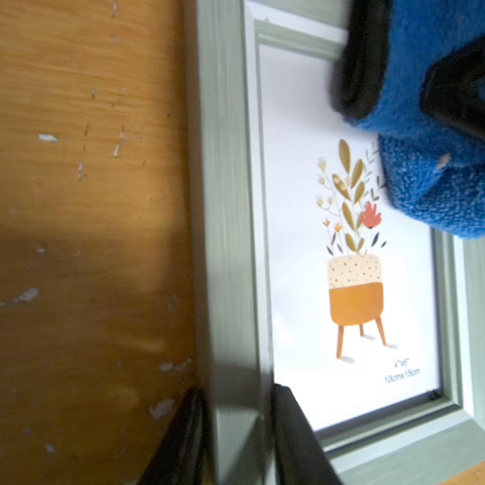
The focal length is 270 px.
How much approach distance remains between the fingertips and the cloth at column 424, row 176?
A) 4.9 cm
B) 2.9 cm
A

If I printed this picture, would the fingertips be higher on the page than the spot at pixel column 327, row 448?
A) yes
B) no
A

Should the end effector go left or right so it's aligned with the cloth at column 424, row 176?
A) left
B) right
B

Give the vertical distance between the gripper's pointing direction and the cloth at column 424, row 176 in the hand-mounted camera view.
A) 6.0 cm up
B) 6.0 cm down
A

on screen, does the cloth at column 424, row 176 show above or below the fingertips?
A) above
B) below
A

